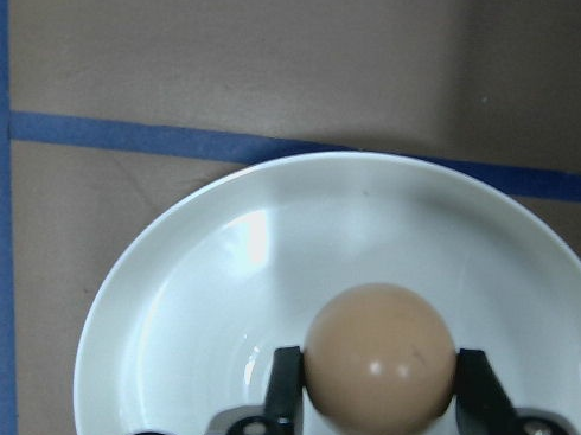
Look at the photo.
**Question:** Can you tell me which is farther away, the tan egg located at x=381, y=360 or the plate located at x=180, y=309? Format: JSON
**Answer:** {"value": "plate"}

**Question:** Judging by the image, how wide do you think the tan egg located at x=381, y=360 is? [millimetres] Format: JSON
**Answer:** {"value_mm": 40}

